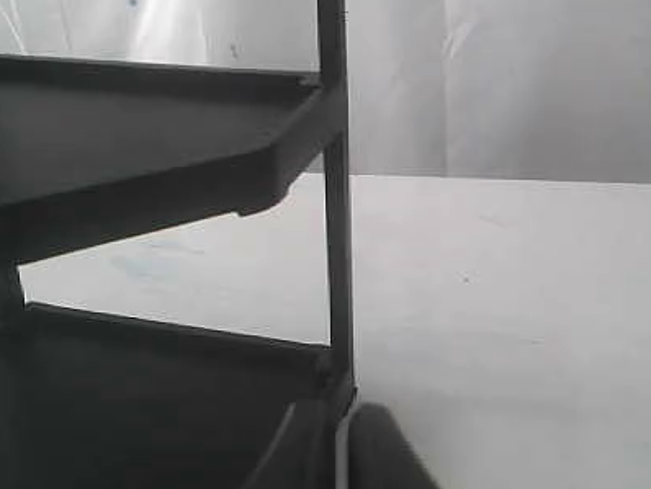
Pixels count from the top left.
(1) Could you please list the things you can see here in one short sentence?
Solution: I can see a dark tiered shelf unit, the dark tips of a gripper, a pale surface and a whitish, wrinkled backdrop.
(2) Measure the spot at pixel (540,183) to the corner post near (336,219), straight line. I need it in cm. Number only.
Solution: 40.0
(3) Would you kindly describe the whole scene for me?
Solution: A dark shelf unit with rimmed tiers and a slim upright post fills the left side of the view. It stands against a pale surface, with a whitish, wrinkled sheet-like backdrop behind. Two dark gripper tips poke in at the bottom, and the shelves look empty from this angle.
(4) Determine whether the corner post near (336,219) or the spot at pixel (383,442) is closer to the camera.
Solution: spot at pixel (383,442)
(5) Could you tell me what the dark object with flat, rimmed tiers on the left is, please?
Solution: A tiered shelf unit
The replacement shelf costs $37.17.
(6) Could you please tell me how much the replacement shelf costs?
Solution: $37.17
